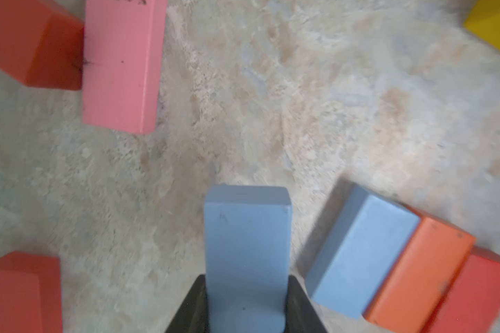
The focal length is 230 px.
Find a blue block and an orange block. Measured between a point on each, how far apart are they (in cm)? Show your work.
Blue block: pixel (248, 214), depth ~ 7.2 cm
Orange block: pixel (416, 285), depth ~ 11.3 cm
Offset across the image ~ 9.2 cm
Depth offset = 11.3 - 7.2 = 4.1 cm
Total distance = sqrt(offset across the image**2 + depth offset**2) = sqrt(9.2**2 + 4.1**2) = 10.1 cm
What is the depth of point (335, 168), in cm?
11.7
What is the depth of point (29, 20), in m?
0.083
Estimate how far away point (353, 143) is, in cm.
11.5
